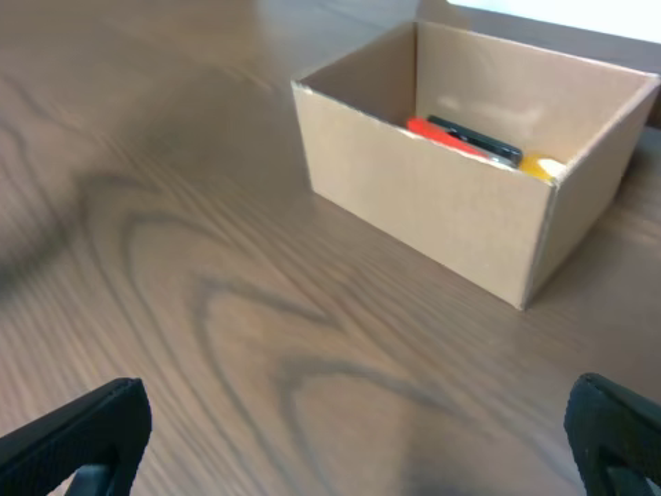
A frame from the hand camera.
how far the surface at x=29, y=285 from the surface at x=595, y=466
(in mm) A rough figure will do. Approximately 376 mm.
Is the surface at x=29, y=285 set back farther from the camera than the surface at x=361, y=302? Yep.
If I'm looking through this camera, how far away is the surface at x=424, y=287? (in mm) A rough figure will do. Approximately 294 mm.
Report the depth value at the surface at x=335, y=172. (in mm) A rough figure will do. Approximately 328 mm.
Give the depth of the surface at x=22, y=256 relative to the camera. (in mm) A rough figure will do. Approximately 365 mm.
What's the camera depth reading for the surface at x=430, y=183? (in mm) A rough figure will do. Approximately 258 mm.
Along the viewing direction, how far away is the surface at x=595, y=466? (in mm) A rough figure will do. Approximately 81 mm.
